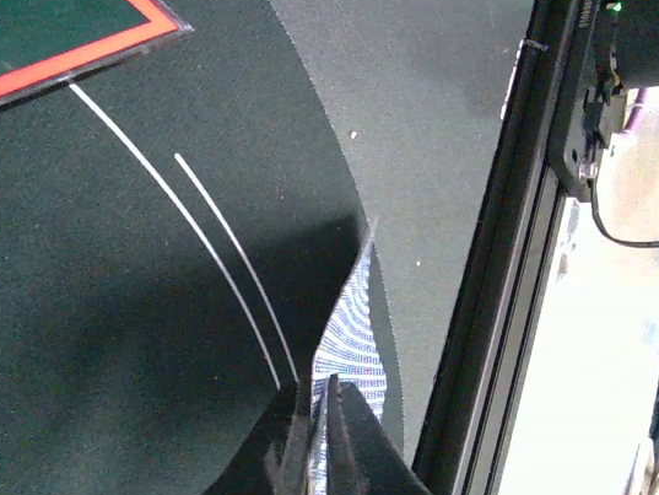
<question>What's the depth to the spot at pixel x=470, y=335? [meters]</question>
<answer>0.243 m</answer>
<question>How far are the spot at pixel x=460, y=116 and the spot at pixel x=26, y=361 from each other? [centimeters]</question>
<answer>17.3 cm</answer>
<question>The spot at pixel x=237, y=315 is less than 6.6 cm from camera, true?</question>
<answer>nope</answer>
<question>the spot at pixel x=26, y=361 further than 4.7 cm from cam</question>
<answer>yep</answer>
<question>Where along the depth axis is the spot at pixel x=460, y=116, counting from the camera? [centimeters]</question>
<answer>19.8 cm</answer>
